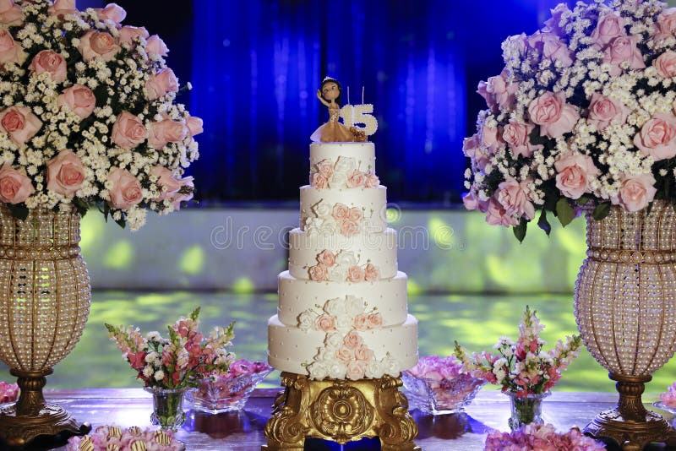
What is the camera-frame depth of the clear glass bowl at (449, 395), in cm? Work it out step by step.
Opposite edges: (401, 378), (485, 383)
Real size across the line of sight ≈ 36.2 cm
Size in the image = √((485 - 401)² + (383 - 378)²) = 84 px
Focal length ≈ 860 px
Distance = focal length · real size / size in the image = 860 · 36.2 / 84 = 370.6 cm
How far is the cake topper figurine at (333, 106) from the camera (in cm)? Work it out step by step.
Opposite edges: (329, 77), (329, 142)
Real size across the line of sight ≈ 26.8 cm
Size in the image = 142 - 77 = 65 px
Distance = focal length · real size / size in the image = 860 · 26.8 / 65 = 354.6 cm
